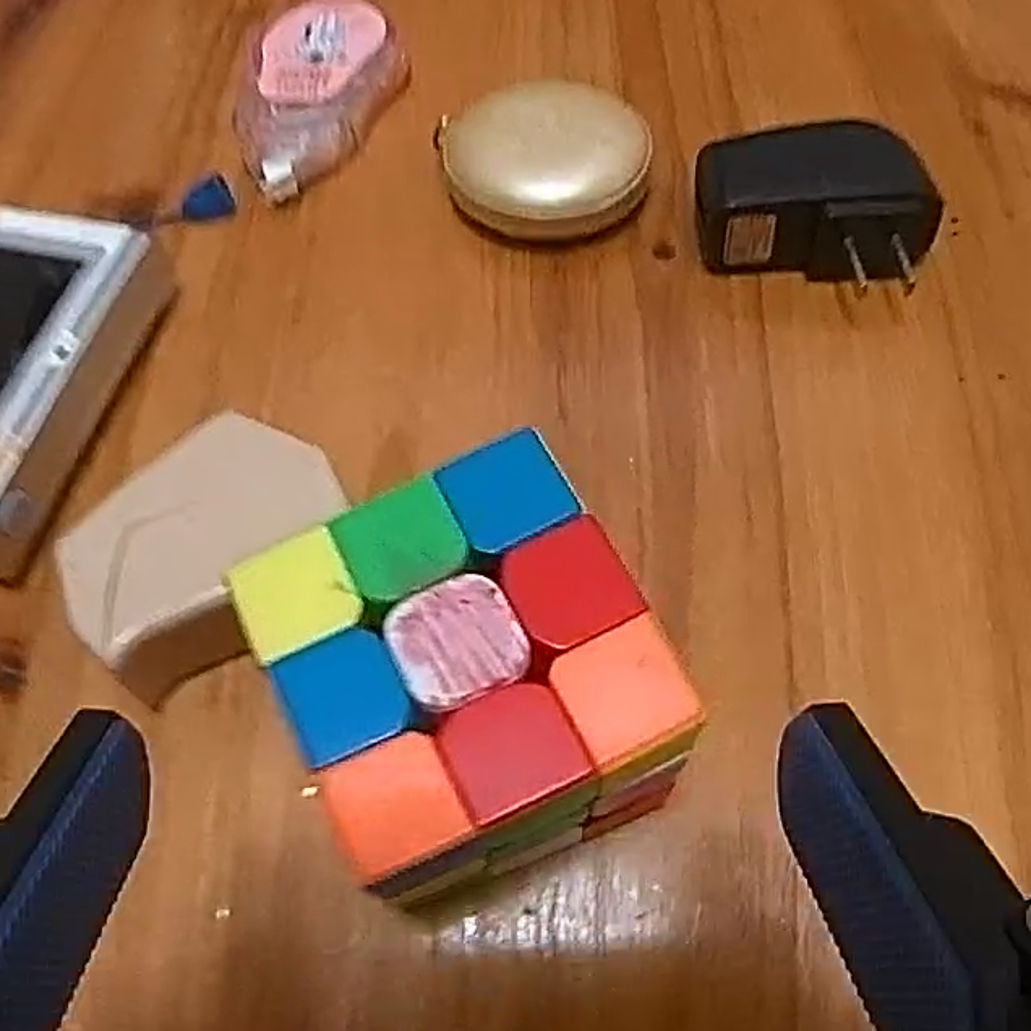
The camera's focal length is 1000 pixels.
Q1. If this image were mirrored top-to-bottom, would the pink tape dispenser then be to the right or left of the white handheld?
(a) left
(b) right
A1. b

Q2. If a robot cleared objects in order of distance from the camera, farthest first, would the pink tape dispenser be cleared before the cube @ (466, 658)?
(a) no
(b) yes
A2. b

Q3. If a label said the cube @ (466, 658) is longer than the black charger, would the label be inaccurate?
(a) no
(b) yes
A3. b

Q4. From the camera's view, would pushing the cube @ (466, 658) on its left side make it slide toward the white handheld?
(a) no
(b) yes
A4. a

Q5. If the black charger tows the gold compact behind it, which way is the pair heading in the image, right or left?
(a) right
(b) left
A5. a

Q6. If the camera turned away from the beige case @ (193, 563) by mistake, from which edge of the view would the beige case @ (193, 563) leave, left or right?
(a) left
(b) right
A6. a

